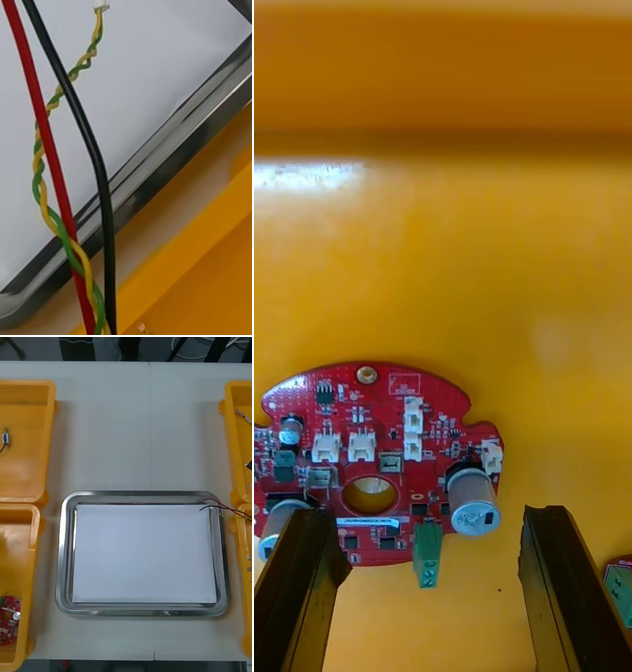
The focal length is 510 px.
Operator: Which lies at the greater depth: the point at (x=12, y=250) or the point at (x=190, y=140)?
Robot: The point at (x=12, y=250).
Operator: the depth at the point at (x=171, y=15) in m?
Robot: 0.281 m.
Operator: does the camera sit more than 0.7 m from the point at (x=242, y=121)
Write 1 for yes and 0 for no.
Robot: 0
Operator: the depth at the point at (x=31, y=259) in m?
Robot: 0.305 m.
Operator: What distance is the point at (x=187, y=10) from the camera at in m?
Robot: 0.279 m.
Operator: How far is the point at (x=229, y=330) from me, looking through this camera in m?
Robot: 0.309 m.
